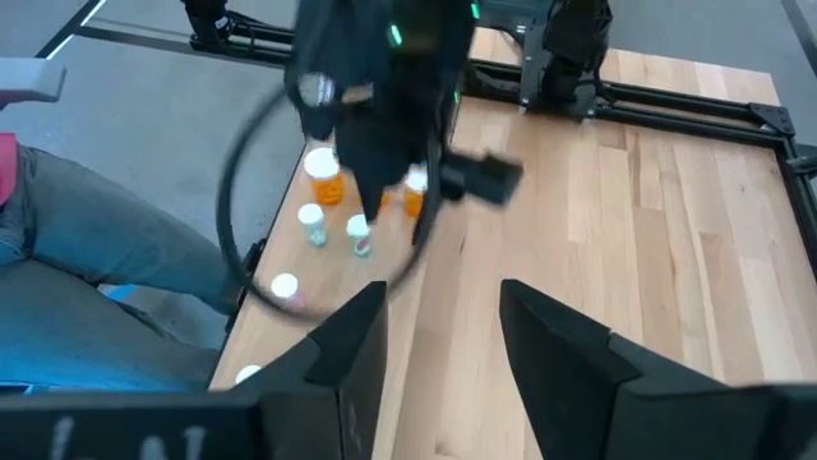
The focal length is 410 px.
In the left-right direction, how far is the white cap located at (322, 166) from the fingers? No need to be exact. Don't use digits.
Answer:
twelve centimetres to the left
How big is the sideways gap from the hand to the small bottle located at (355, 225), and which way? No need to be exact. Don't use digits.
Answer:
seven centimetres to the left
Tell me the along-axis distance from the gripper's tips to the white cap located at (322, 166). No need to be exact. Don't use digits.
Answer:
thirty-nine centimetres
Robot self-check: advance 22 centimetres in gripper direction; still short of the small bottle located at (355, 225)? Answer yes or no.
Answer:
yes
